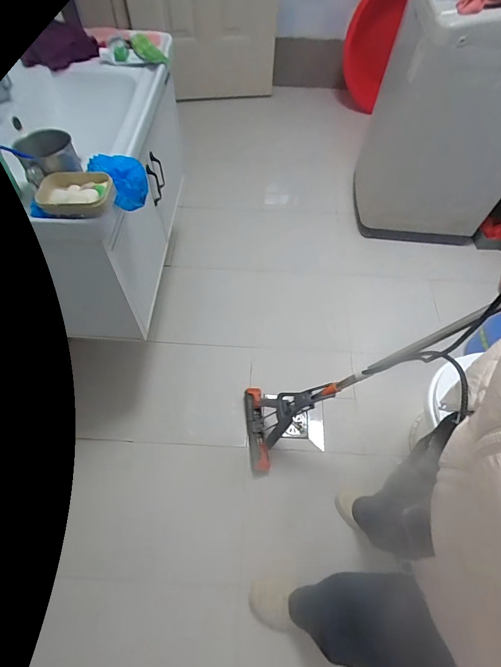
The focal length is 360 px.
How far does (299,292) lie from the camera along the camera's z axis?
1.656 metres

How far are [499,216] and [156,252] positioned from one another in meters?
1.429

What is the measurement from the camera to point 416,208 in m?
1.516

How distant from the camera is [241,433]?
1.224 m

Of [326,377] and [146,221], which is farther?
[326,377]

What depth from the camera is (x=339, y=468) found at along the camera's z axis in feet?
3.818

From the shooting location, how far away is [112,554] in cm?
106.2

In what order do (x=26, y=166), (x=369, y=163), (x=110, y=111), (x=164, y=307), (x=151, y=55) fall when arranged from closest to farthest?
(x=26, y=166) → (x=151, y=55) → (x=110, y=111) → (x=369, y=163) → (x=164, y=307)

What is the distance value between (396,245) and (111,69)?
4.243ft

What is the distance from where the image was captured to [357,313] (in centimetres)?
166.7

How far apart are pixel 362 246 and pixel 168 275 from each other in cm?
89.7

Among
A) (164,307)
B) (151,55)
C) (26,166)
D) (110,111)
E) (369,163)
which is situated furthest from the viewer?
(164,307)

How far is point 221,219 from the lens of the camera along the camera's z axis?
5.927 feet

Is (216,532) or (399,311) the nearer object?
(216,532)

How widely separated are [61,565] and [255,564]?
55.4 cm

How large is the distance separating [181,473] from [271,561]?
1.253 ft

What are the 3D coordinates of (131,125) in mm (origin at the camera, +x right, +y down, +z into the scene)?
(-422, -742, 1267)

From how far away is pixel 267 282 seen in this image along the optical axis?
1.645 meters

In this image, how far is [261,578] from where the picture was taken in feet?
3.392

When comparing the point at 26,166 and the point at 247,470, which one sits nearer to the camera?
the point at 26,166

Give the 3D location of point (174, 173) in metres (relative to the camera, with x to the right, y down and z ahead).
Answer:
(-0.347, -0.726, 1.619)

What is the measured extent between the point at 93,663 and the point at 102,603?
12.4 centimetres

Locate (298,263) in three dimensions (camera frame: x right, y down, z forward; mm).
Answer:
(230, -335, 1709)
